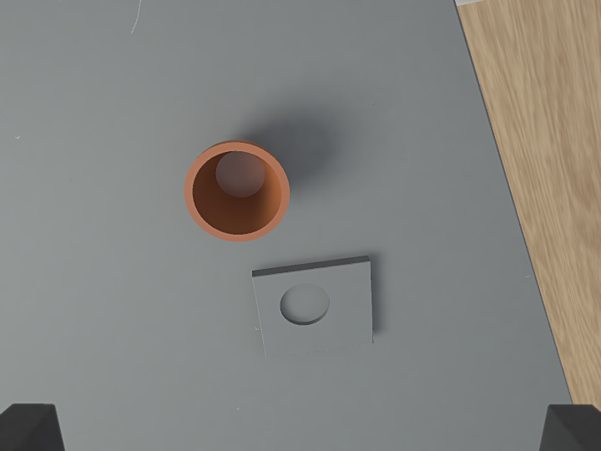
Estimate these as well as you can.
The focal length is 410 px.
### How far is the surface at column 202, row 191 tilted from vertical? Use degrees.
12

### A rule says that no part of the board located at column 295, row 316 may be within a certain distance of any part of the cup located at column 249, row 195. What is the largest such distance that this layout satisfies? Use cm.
5

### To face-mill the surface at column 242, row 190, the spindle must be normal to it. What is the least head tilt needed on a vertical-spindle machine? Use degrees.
0

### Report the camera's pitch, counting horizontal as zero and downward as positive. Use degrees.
66

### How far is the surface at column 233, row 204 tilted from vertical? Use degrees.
20

